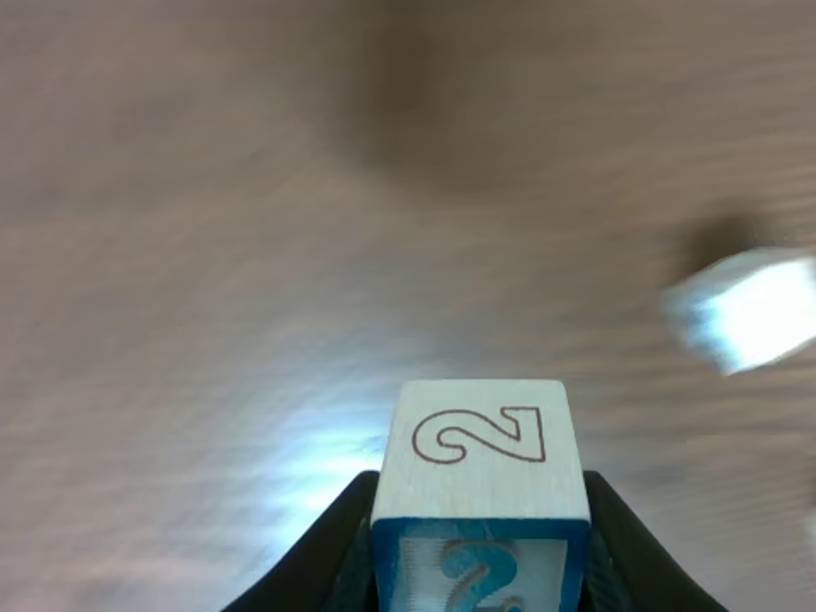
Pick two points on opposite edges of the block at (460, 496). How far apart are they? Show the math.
Actual span ≈ 2.9 cm
Opposite edges: (376, 496), (585, 496)
Span in the image = 585 - 376 = 209 px
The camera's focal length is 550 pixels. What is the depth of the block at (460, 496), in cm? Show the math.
Distance from the camera = focal length · actual span / span in the image = 550 · 2.9 / 209 = 7.6 cm
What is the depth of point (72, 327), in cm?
19.4
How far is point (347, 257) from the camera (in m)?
0.200
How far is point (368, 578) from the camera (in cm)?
7.7
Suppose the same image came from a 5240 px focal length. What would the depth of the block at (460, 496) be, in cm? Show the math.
Distance from the camera = focal length · actual span / span in the image = 5240 · 2.9 / 209 = 72.7 cm
